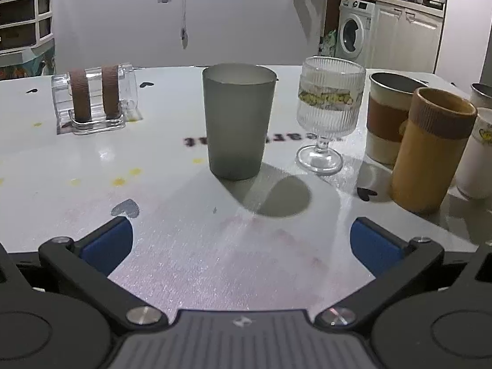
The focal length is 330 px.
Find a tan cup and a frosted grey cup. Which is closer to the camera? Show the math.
Tan cup: pixel (430, 150), depth ≈ 28.4 cm
Frosted grey cup: pixel (238, 121), depth ≈ 32.7 cm
Compare the depths: 28.4 < 32.7
Answer: tan cup
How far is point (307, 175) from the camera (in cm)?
37.7
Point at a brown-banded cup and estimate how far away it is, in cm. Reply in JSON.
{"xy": [393, 118], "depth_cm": 36.7}
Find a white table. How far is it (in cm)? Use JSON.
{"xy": [20, 155], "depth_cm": 37.6}
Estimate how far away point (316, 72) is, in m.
0.332
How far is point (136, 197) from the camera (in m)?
0.327
